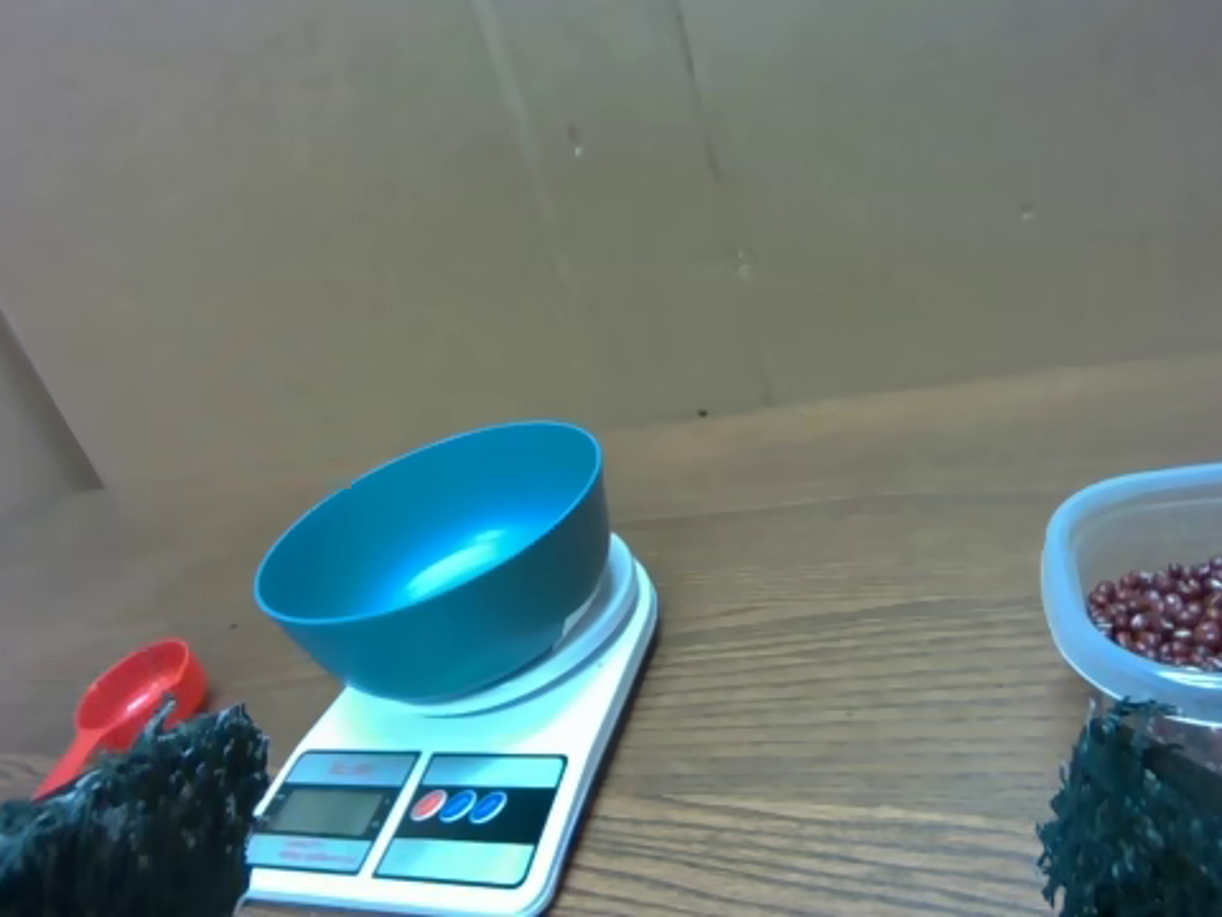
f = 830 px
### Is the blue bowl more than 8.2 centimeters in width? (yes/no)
Yes

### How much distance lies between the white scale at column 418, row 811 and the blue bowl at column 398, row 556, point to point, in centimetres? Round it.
16 centimeters

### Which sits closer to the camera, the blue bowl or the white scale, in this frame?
The white scale

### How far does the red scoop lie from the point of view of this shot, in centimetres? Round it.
49 centimeters

